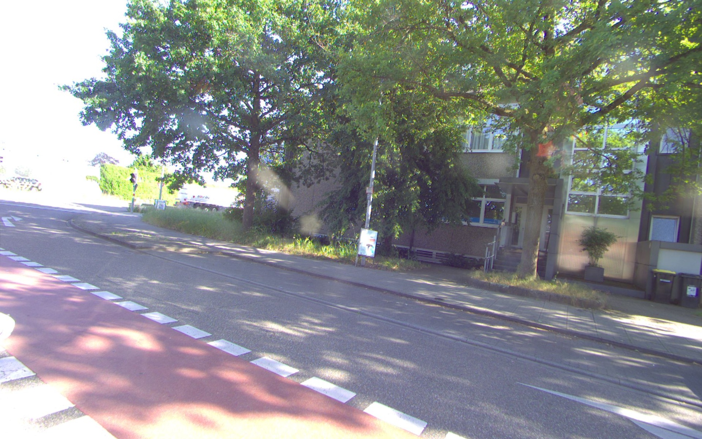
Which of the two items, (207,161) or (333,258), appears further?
(207,161)

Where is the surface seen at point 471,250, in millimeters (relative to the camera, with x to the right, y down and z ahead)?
(6295, 1043, 19030)

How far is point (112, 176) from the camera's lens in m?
60.6

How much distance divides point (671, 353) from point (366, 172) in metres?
9.78

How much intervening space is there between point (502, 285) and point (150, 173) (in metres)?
71.1

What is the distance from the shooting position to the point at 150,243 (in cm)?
1201

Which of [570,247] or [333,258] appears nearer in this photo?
[333,258]

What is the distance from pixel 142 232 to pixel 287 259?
24.3ft

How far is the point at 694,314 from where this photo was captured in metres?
10.3

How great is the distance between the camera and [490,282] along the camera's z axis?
10.3 metres

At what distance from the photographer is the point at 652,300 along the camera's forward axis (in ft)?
40.6

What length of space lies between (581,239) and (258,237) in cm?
1447

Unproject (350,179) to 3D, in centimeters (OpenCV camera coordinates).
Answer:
(-7, -191, 1441)

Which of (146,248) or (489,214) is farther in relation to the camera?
(489,214)

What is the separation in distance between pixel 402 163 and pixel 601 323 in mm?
8453

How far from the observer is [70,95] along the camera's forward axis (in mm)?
13036

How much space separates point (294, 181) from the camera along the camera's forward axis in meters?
21.9

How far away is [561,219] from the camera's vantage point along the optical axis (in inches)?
598

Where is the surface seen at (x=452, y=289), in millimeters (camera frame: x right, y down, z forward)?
(2689, 1561, 9687)

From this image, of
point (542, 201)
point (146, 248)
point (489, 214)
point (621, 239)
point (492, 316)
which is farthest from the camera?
point (489, 214)

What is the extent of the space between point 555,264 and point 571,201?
21.5ft

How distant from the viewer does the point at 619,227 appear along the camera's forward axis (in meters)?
15.7

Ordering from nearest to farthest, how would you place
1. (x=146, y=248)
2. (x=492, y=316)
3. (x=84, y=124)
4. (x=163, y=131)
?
(x=492, y=316) → (x=146, y=248) → (x=84, y=124) → (x=163, y=131)
